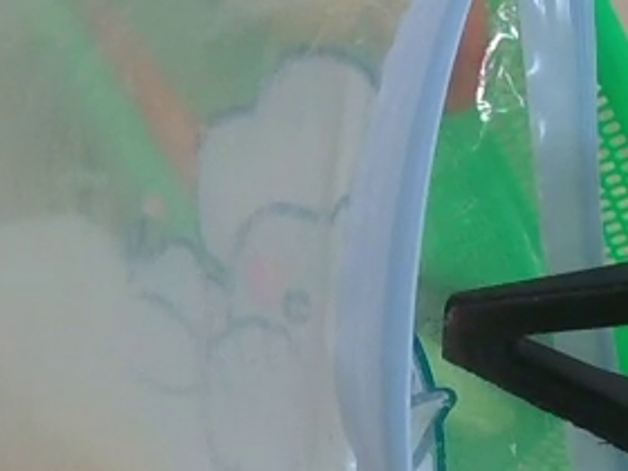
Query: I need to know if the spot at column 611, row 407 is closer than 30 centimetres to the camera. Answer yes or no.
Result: Yes.
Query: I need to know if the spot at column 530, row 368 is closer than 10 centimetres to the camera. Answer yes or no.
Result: No.
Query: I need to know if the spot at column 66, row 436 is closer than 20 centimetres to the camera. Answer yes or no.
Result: No.
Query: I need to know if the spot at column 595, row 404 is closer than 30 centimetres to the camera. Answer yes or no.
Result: Yes.
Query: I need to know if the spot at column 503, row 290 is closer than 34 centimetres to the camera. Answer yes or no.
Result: Yes.
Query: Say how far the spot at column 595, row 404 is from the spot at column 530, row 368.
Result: 0.016 metres.
